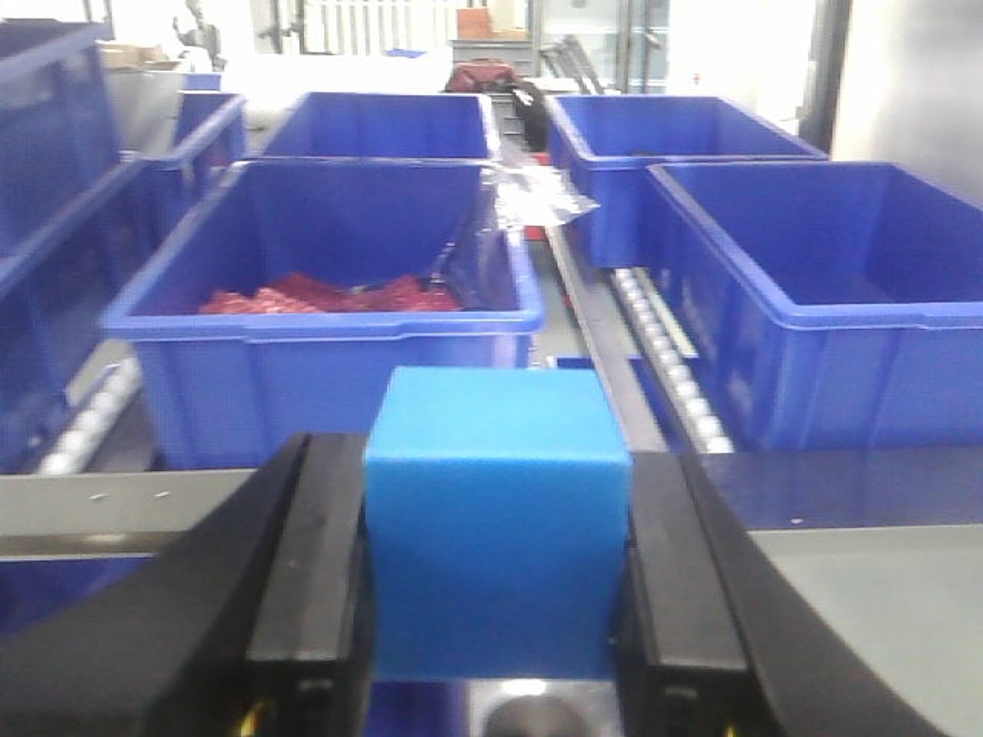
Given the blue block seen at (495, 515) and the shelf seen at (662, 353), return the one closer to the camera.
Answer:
the blue block
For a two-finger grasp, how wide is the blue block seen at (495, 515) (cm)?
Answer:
3.3 centimeters
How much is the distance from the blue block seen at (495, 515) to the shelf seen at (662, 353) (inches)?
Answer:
33.0 inches
